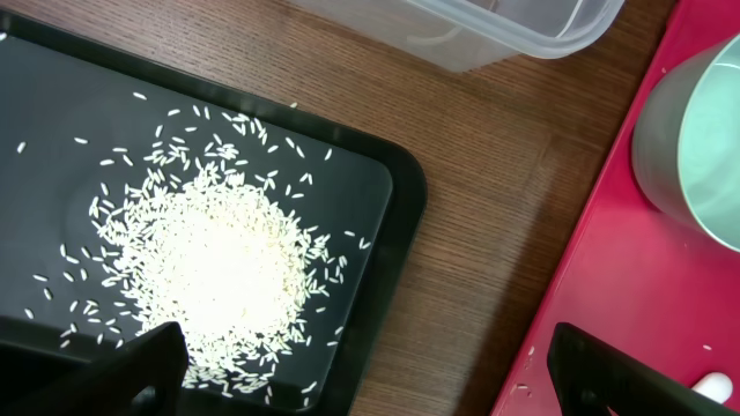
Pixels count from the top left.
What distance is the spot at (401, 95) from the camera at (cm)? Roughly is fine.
21 centimeters
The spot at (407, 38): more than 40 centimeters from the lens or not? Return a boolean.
false
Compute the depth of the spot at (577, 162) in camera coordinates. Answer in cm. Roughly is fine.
23 centimeters
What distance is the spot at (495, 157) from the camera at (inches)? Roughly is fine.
9 inches
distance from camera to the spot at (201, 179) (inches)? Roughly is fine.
8 inches
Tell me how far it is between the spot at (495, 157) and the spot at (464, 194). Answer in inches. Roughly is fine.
1 inch
